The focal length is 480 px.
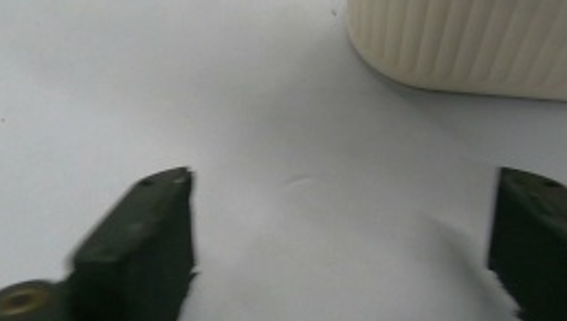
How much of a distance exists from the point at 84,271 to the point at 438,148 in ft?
0.31

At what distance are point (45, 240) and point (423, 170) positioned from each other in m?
0.10

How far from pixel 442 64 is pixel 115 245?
0.10m

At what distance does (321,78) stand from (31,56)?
0.10 meters

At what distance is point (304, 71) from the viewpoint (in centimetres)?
14.5

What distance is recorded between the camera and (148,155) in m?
0.14

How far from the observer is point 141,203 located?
0.265ft

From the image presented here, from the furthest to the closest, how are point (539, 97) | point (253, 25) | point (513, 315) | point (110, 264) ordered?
point (253, 25), point (539, 97), point (513, 315), point (110, 264)

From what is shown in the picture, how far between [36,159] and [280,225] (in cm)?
7.4

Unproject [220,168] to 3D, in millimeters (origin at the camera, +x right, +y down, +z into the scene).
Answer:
(-17, 2, 131)

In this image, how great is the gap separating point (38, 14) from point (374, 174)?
5.11 inches

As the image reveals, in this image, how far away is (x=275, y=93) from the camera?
0.467 feet

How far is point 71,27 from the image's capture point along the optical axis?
0.541 feet

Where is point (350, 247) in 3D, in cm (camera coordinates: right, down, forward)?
(1.7, 2.1, 11.7)

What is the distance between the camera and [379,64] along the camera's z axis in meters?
0.14

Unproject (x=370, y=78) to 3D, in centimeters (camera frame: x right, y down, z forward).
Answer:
(2.6, -2.4, 14.2)

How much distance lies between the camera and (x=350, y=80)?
0.14 m

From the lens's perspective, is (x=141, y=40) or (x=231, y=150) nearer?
(x=231, y=150)

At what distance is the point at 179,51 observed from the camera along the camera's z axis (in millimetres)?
154

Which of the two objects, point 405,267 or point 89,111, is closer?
point 405,267

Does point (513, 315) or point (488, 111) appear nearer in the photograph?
point (513, 315)

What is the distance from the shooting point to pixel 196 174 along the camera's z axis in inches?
5.16

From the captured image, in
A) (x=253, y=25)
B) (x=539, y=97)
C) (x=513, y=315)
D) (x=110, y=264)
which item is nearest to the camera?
(x=110, y=264)
